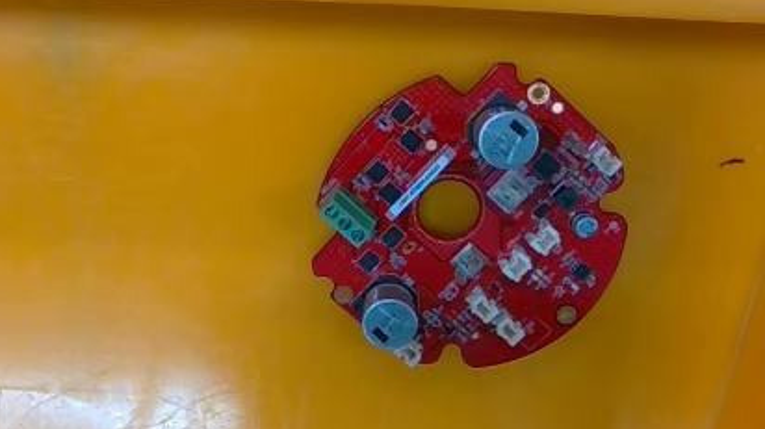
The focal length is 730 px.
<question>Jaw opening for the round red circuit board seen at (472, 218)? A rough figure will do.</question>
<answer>The true width of the round red circuit board seen at (472, 218) is 0.09 m.</answer>
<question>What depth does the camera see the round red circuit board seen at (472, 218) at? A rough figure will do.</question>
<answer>Along the camera's viewing axis, the round red circuit board seen at (472, 218) is 0.23 m out.</answer>
